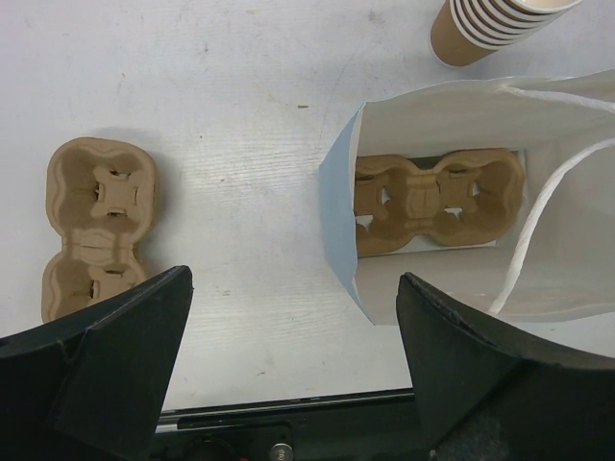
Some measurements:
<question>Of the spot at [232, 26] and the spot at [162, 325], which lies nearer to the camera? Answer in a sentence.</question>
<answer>The spot at [162, 325] is in front.</answer>
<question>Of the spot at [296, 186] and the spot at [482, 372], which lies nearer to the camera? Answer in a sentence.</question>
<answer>The spot at [482, 372] is in front.</answer>
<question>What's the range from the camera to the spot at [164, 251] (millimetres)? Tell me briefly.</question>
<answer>Roughly 437 mm from the viewpoint.</answer>
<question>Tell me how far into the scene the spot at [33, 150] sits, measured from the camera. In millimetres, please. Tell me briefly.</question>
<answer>Depth: 420 mm.</answer>
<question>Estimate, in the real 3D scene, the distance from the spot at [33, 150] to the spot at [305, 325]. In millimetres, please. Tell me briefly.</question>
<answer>~369 mm</answer>
